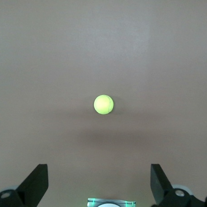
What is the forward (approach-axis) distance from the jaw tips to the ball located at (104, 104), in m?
0.408 metres

